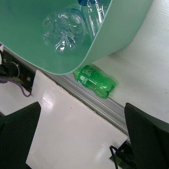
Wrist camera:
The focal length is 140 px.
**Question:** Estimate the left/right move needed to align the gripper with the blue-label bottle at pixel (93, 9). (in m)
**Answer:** It comes to 0.016 metres right.

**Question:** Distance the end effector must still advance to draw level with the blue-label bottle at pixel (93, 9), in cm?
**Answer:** Approximately 20.9 centimetres.

